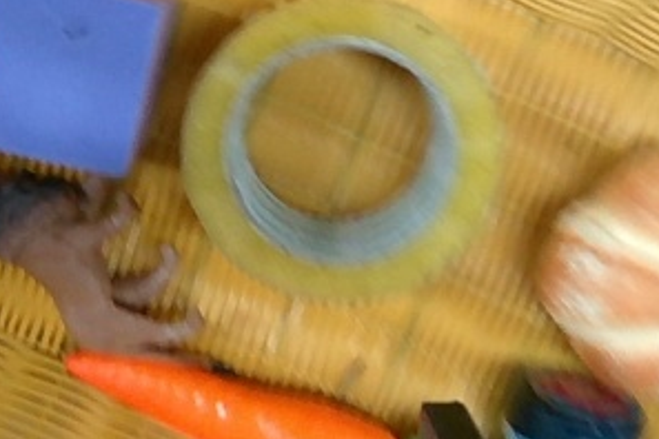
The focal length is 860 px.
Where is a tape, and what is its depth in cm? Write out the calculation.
Position in the image: (382, 251)
Edges: (185, 134), (497, 160)
Size in pixels = sqrt((497 - 185)^2 + (160 - 134)^2) = 313 px
True size ≈ 11.0 cm
Depth = focal length * true size / size in pixels = 860 * 11.0 / 313 = 30.2 cm
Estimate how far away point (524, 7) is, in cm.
33.4
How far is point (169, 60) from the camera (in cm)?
34.8
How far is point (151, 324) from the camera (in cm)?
34.5
